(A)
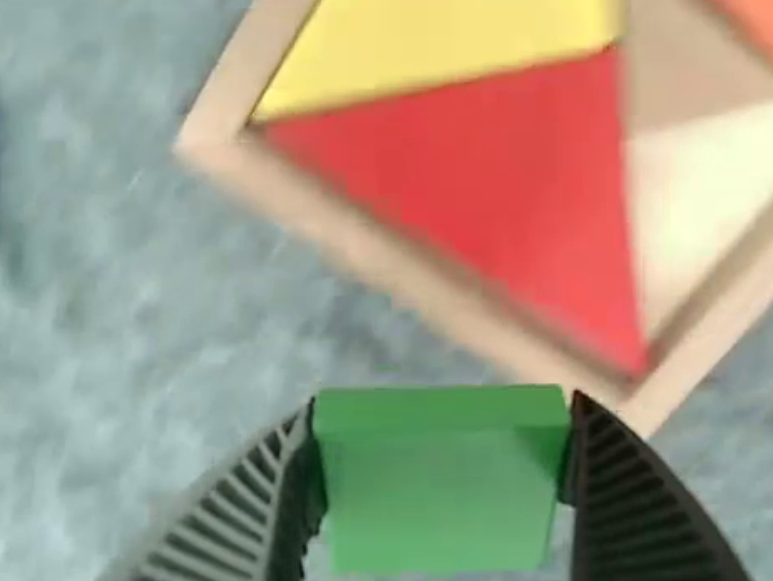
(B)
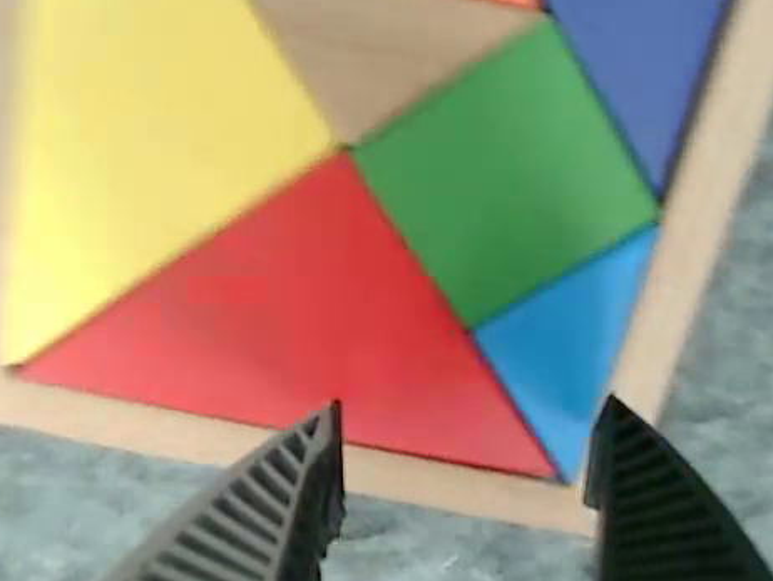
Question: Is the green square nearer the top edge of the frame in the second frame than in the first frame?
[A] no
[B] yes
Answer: B

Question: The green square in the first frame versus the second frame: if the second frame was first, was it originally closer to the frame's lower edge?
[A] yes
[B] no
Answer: B

